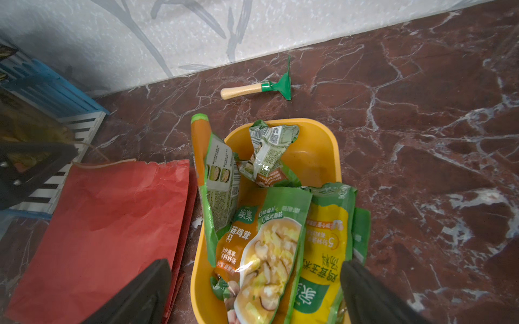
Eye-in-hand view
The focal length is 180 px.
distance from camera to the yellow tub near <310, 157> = 29.0 cm
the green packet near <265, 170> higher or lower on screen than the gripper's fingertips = Higher
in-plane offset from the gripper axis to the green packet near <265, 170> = Right 1.4 cm and down 2.2 cm
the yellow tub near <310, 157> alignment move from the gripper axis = Right 8.9 cm and down 3.3 cm
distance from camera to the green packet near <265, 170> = 22.9 cm
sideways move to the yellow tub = Right 8.9 cm
